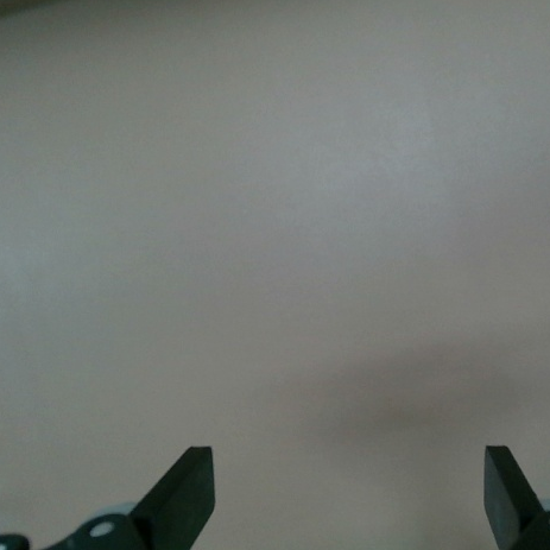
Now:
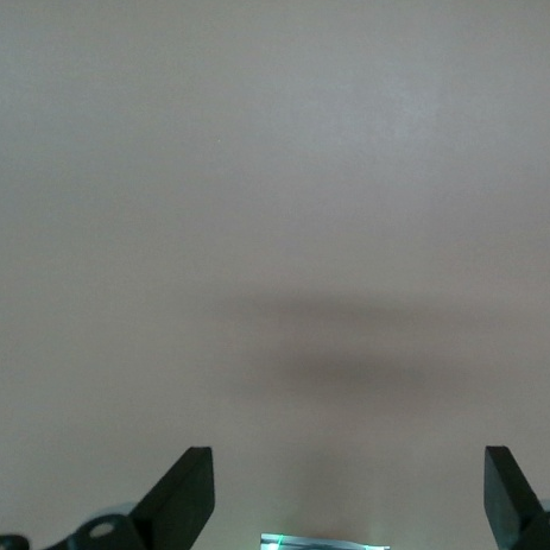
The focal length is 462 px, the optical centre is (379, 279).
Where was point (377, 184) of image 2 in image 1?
[395, 205]
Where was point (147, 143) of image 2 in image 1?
[181, 243]
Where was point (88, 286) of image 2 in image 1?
[167, 390]
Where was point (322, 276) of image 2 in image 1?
[374, 308]
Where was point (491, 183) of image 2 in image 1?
[500, 166]
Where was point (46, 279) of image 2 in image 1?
[130, 396]
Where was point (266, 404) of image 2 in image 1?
[362, 450]
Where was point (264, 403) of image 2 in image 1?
[360, 449]
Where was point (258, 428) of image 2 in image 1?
[362, 476]
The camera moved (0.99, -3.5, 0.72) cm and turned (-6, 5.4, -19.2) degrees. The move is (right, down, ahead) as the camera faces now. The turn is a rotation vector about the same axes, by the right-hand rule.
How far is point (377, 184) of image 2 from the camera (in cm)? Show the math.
Match in image 1: (395, 205)
Lens distortion: small
Corrected for the turn = (395, 205) rotated by (6, -5.4, 19.2) degrees = (384, 158)
Shift in y = 158 - 184 = -26 px
Pixels from centre = 158 - 279 = -121 px
Depth = (focal length * move down - pixels from centre * move ahead) / shift = (462 * (-3.5) - (-121) * 0.72) / (-26) = (-1617 - (-87.12)) / (-26) = -1529.88 / (-26) = 58.8 cm
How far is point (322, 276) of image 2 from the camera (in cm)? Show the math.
Match in image 1: (374, 308)
Lens distortion: small
Corrected for the turn = (374, 308) rotated by (6, -5.4, 19.2) degrees = (330, 250)
Shift in y = 250 - 276 = -26 px
Pixels from centre = 250 - 279 = -29 px
Depth = (focal length * move down - pixels from centre * move ahead) / shift = (462 * (-3.5) - (-29) * 0.72) / (-26) = (-1617 - (-20.88)) / (-26) = -1596.12 / (-26) = 61.4 cm
